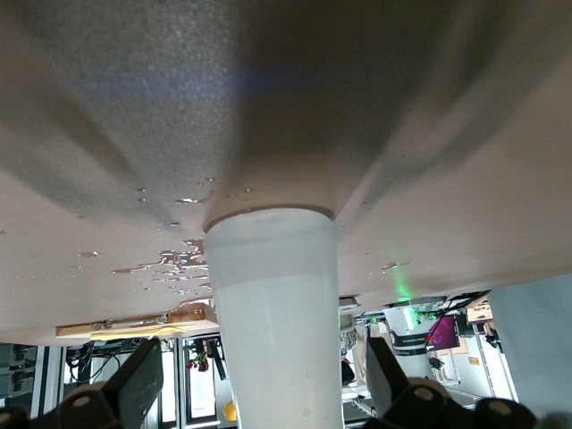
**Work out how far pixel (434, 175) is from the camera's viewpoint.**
6 inches

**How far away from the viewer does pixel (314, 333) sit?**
6 inches

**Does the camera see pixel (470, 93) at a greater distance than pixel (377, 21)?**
Yes

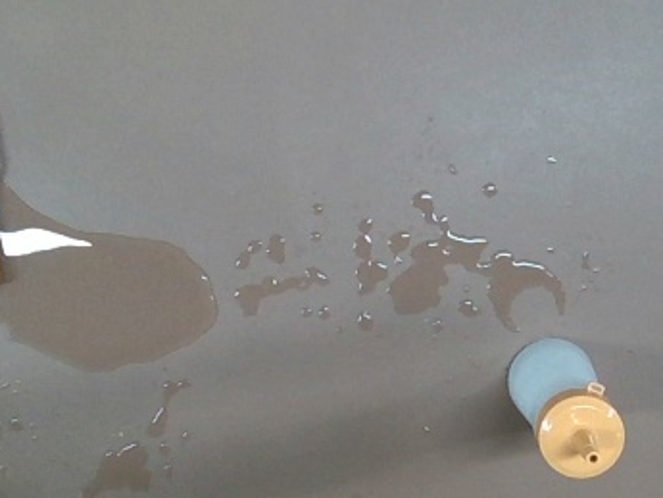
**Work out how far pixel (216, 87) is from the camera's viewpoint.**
25 inches

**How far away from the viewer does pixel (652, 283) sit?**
23 inches

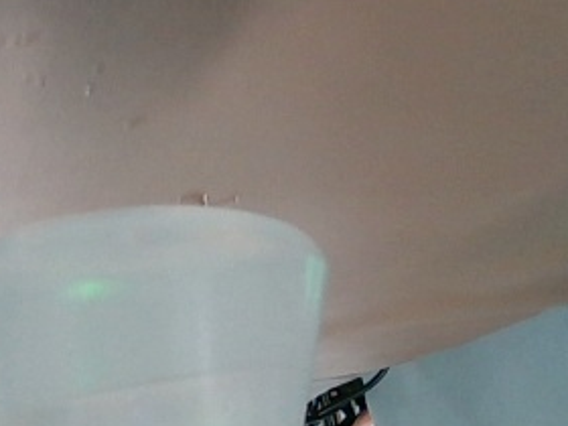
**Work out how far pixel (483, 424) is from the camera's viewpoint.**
74 inches

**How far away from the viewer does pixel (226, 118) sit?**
12 inches

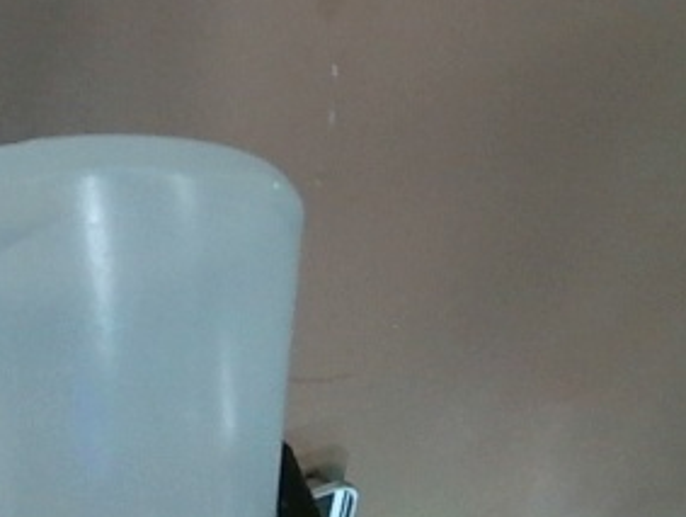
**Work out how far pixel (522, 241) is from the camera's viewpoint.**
23 inches

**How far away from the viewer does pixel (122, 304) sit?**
5 inches

